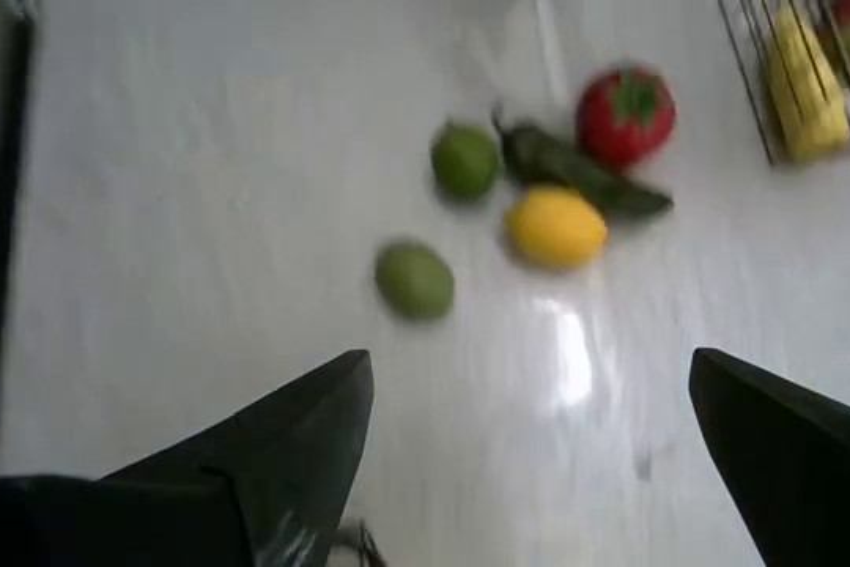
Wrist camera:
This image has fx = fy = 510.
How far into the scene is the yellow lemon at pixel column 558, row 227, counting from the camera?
Approx. 335 millimeters
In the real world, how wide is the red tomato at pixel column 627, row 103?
Approx. 67 millimeters
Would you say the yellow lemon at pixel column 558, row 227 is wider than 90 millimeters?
No
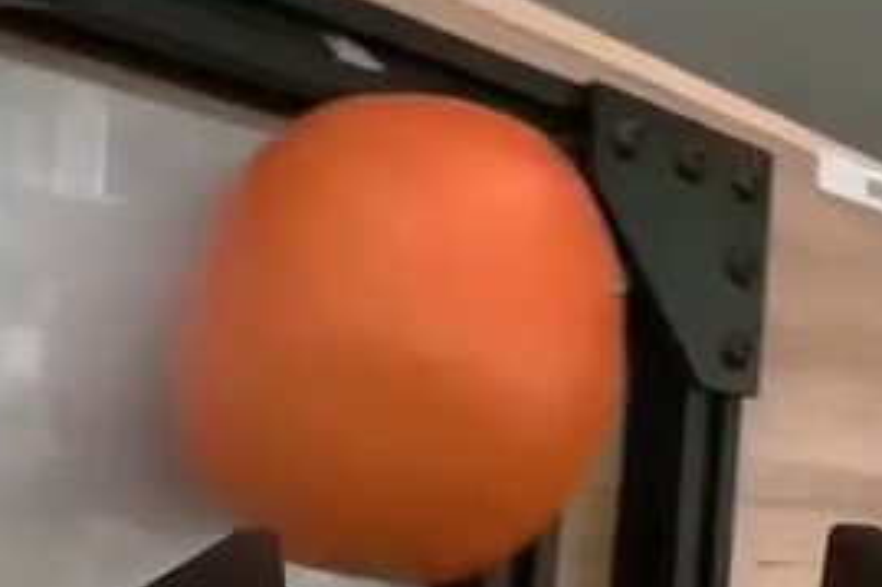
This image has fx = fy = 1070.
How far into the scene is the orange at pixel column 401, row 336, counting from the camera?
Approx. 146 millimeters
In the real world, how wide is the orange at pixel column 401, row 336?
Approx. 66 millimeters
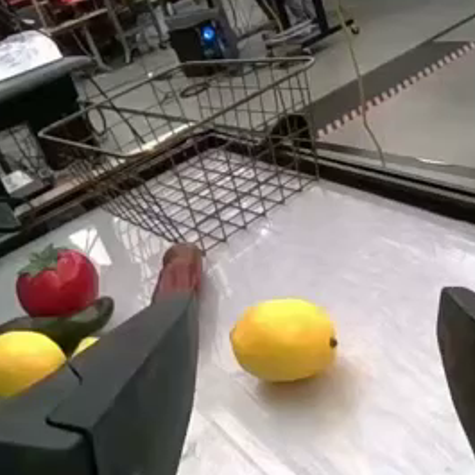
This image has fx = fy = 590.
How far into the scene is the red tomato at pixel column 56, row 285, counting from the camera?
Approx. 485 millimeters
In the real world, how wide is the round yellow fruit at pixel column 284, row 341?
Approx. 65 millimeters
